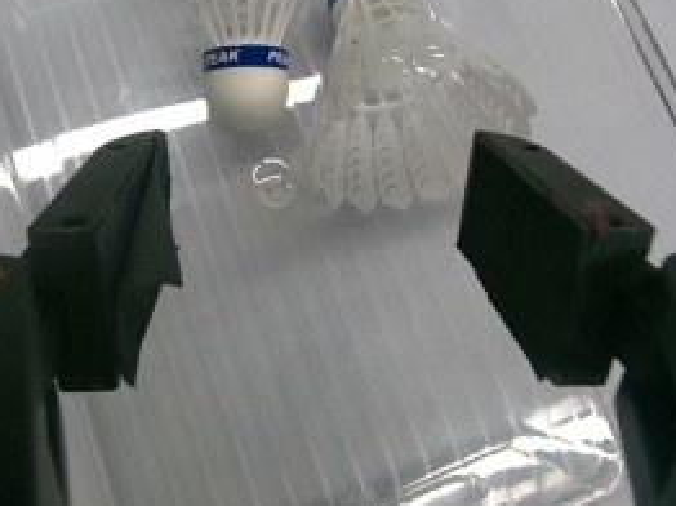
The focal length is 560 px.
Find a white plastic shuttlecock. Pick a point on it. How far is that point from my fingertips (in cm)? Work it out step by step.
Where the fingertips would meet: pixel (314, 185), depth ≈ 10.8 cm
White plastic shuttlecock: pixel (396, 109), depth ≈ 18.3 cm
Forward = object depth − fingertip depth = 18.3 − 10.8 = 7.5 cm
Right of the fingertips ≈ 3.0 cm
Down from the fingertips ≈ -2.8 cm
Total distance = √(forward² + right² + down²) = √(7.5² + 3.0² + (-2.8)²) = 8.5 cm
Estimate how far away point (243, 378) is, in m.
0.170
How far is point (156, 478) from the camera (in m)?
0.161
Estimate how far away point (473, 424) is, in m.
0.174
